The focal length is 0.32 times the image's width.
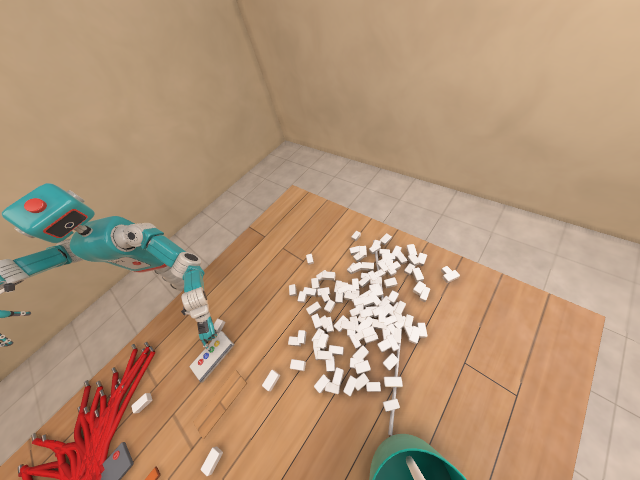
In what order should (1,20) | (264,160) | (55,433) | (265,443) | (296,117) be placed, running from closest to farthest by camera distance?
(265,443) → (55,433) → (1,20) → (296,117) → (264,160)

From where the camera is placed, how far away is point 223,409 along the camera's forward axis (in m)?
0.67

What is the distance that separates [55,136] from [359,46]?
206.1cm

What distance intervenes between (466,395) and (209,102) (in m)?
2.58

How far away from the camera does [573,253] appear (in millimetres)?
1418

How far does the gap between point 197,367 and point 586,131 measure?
2.07 meters

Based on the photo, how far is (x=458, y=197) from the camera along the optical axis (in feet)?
6.03

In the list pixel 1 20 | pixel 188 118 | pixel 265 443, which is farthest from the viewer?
pixel 188 118

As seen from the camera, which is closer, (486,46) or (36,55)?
(486,46)

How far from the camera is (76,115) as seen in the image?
4.832ft

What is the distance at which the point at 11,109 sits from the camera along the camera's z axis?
4.202 ft

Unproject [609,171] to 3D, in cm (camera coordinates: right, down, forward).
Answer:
(155.9, -36.9, 122.1)

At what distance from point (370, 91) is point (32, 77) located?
2075mm

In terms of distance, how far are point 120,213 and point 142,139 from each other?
631 mm

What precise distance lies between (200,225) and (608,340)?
2.98 metres

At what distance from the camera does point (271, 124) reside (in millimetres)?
2625

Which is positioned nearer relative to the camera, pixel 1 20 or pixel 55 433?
pixel 55 433

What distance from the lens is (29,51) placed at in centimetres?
124.8

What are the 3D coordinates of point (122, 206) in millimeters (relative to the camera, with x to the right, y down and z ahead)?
(-1624, -275, 1864)

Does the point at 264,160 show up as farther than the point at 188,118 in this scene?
Yes

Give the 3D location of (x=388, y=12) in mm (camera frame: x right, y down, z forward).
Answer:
(397, -1317, 1312)

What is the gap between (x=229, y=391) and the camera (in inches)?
27.26

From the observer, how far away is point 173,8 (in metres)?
1.61
